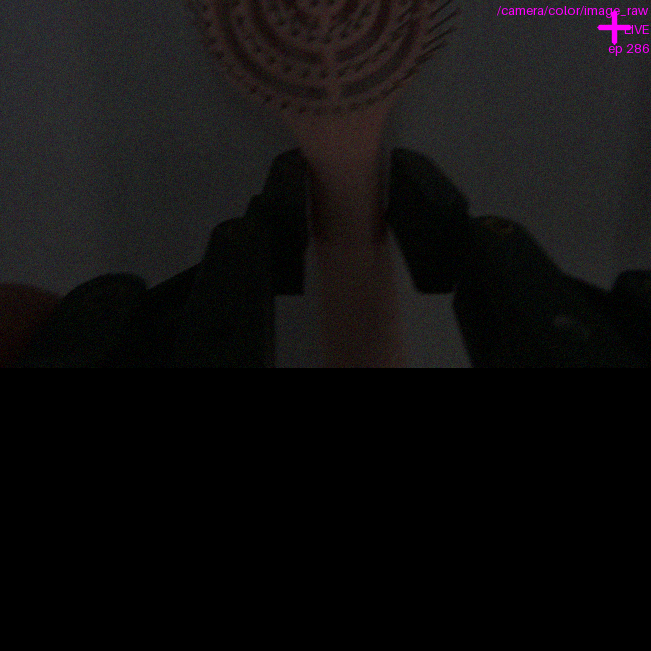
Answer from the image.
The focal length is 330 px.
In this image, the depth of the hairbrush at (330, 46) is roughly 3 in.
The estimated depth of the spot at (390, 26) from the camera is 3 in.
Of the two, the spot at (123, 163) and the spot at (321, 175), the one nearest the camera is the spot at (321, 175).
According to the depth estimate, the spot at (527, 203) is 5 in from the camera.
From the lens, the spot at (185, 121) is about 4 in away.
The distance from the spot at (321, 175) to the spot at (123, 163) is 3 in.
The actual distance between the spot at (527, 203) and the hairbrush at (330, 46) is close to 4 in.
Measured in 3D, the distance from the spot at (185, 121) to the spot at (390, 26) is 3 in.
